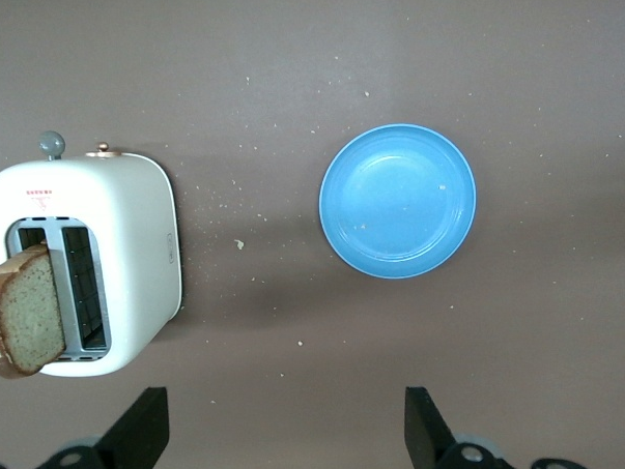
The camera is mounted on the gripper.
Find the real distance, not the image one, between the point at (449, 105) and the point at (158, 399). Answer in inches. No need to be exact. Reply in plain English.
Taking depth into account, the point at (449, 105) and the point at (158, 399) are 19 inches apart.
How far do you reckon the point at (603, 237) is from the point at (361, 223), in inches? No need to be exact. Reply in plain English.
The estimated distance from the point at (361, 223) to the point at (603, 237) is 13 inches.
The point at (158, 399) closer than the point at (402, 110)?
Yep
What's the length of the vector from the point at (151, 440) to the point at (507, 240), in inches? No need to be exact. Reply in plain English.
The distance from the point at (151, 440) to the point at (507, 240) is 21 inches.
